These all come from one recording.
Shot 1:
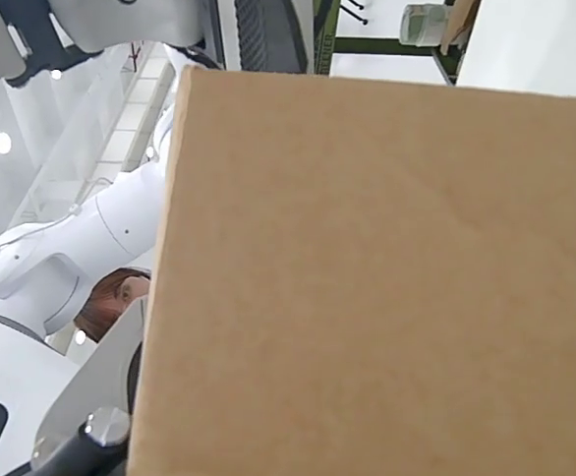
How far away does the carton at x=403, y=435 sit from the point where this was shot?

About 0.059 m.

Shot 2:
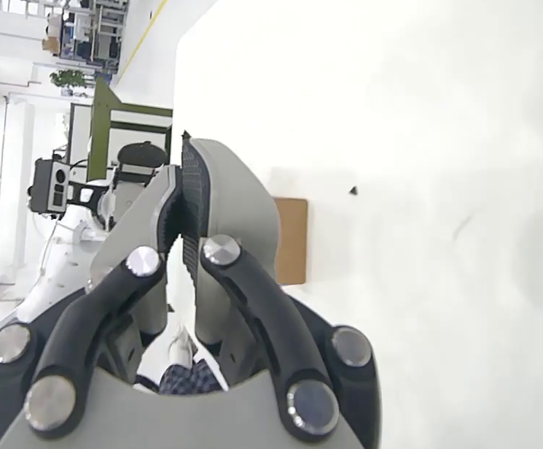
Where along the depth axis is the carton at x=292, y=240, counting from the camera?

About 0.349 m.

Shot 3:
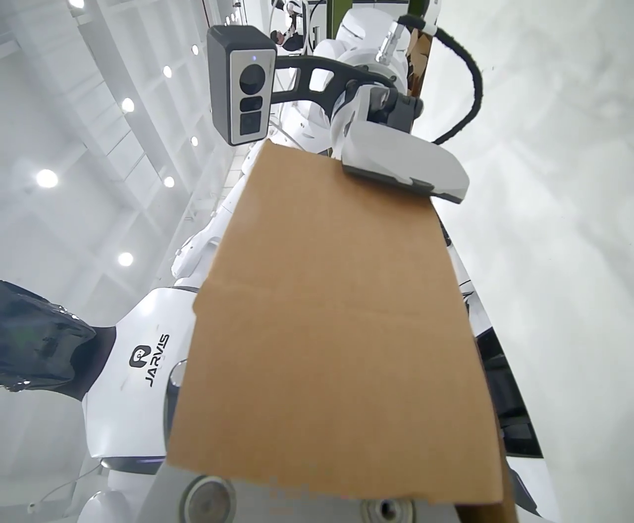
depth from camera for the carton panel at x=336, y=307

About 0.066 m.

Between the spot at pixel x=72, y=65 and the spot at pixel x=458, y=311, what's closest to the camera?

The spot at pixel x=458, y=311.

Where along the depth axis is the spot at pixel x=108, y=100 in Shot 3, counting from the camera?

About 3.397 m.

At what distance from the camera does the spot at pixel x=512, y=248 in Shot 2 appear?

About 0.203 m.

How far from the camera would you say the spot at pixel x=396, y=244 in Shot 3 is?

About 0.082 m.

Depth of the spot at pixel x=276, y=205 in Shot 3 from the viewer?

About 0.084 m.

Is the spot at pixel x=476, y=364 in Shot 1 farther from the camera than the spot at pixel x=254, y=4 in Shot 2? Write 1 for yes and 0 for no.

0

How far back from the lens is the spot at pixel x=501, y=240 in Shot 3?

About 0.307 m.

